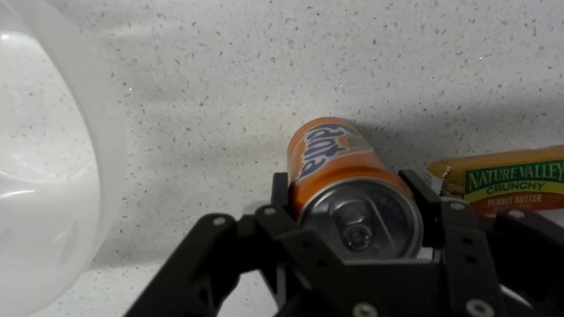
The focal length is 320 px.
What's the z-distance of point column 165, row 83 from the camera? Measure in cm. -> 21.5 centimeters
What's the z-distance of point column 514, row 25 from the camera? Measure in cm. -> 20.3 centimeters
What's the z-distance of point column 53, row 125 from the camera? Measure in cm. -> 22.5 centimeters
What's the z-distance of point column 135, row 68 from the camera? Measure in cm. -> 21.2 centimeters
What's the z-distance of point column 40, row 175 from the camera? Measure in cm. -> 23.6 centimeters
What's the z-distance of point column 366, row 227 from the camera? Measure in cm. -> 13.1 centimeters
